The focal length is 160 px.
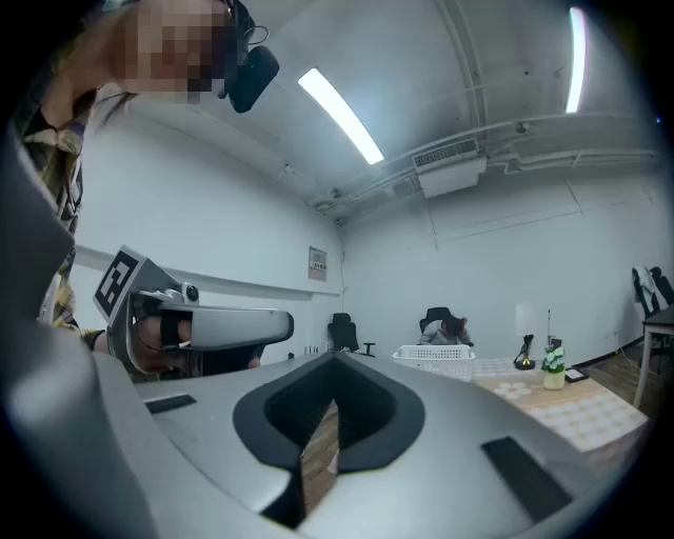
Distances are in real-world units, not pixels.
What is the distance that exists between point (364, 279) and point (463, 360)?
7.529 ft

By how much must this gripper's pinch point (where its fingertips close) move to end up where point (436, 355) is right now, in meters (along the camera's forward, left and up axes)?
(0.578, -0.531, -0.407)

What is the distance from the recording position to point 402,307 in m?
2.242

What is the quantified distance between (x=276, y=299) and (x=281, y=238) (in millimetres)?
835

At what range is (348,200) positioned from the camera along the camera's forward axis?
264.2 centimetres

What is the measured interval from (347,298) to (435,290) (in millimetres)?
1500

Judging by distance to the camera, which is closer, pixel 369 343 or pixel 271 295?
pixel 271 295

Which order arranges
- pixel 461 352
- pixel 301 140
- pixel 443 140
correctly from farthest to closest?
1. pixel 301 140
2. pixel 443 140
3. pixel 461 352

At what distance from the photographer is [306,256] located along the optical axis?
2426 millimetres

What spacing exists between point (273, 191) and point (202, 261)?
1.380 meters

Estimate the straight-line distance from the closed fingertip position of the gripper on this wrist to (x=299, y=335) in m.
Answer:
2.326

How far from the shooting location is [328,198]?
2595 mm

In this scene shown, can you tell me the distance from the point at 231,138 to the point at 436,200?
305.8cm

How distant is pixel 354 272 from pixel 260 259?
166.7cm

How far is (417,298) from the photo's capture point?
2.146m

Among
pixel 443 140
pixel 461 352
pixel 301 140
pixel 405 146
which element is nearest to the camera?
pixel 461 352

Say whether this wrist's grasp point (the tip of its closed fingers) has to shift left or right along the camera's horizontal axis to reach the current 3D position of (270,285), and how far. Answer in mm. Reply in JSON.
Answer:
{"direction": "left", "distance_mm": 812}

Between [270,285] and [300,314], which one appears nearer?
[270,285]

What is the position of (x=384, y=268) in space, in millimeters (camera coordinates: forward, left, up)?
(2555, -806, -25)

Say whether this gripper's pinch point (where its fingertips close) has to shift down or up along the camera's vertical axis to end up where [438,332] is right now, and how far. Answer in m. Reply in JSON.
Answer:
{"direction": "down", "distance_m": 0.643}

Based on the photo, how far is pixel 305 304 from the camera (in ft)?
7.671

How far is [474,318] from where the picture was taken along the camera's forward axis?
1.620m

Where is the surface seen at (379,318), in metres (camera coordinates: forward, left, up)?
(2.423, -0.695, -0.819)

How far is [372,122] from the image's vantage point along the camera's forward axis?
1.578 meters

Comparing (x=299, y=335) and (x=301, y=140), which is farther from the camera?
(x=299, y=335)

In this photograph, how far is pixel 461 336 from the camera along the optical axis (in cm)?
130.3

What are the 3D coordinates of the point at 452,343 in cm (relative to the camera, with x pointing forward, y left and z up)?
(140.4, -126.8, -83.5)
